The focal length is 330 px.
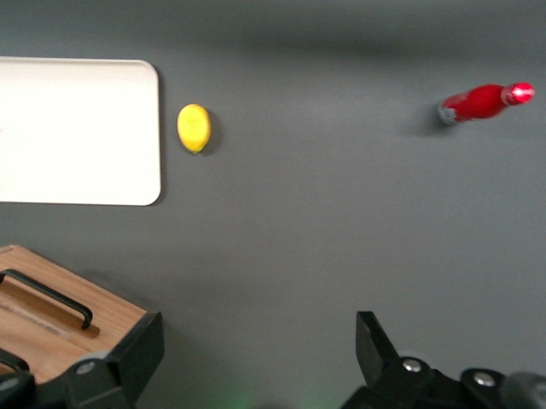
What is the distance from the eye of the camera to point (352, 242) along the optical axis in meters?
0.653

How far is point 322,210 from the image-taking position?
64.4 centimetres

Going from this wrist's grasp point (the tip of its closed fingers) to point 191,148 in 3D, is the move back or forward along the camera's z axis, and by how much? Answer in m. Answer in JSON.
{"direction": "forward", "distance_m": 0.442}

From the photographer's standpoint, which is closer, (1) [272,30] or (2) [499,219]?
(1) [272,30]

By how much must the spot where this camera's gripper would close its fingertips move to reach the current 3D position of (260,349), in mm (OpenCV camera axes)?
(-25, 253, 535)

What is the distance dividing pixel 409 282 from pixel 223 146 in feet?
1.511

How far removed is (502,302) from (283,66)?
64.6 cm

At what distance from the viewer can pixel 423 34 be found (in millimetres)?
595

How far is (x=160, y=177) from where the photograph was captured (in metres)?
0.637

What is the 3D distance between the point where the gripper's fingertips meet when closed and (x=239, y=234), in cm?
50.3

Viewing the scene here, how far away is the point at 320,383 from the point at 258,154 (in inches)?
19.73

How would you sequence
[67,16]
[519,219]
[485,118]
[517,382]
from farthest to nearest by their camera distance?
[519,219] > [67,16] > [485,118] > [517,382]

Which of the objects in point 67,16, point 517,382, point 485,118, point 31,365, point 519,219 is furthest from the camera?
point 519,219

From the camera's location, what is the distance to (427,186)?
63.5 centimetres

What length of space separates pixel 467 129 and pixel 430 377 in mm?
646

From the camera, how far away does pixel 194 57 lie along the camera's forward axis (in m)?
0.605

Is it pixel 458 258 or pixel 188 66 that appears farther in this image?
pixel 458 258

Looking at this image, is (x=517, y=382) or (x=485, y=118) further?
(x=485, y=118)

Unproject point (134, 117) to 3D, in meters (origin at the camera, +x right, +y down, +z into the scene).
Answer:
(-0.271, -0.167, 0.620)

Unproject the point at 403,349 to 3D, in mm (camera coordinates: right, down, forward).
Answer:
(267, 306, 687)

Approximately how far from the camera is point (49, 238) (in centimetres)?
65.8

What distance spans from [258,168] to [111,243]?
0.333 m

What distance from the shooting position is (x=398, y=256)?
0.657 meters

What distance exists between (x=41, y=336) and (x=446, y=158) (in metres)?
0.753

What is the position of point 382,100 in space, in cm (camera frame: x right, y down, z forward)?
(19.7, -19.5, 61.3)

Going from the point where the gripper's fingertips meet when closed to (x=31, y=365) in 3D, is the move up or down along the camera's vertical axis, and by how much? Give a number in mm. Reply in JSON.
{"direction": "down", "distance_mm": 165}

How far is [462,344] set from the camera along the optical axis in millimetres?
684
